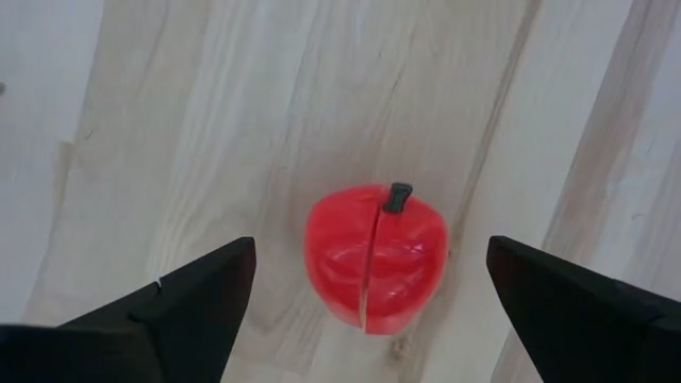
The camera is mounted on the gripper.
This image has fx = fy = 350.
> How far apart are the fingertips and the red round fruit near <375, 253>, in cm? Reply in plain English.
The gap between the jaw tips and the red round fruit near <375, 253> is about 0.9 centimetres.
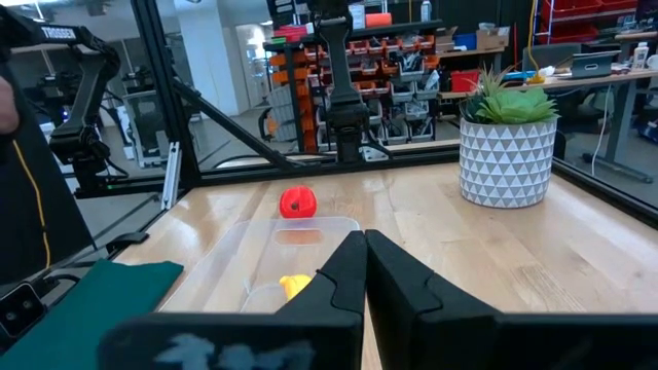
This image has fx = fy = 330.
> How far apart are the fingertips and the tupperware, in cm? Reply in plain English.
The gap between the jaw tips and the tupperware is about 36.9 centimetres.
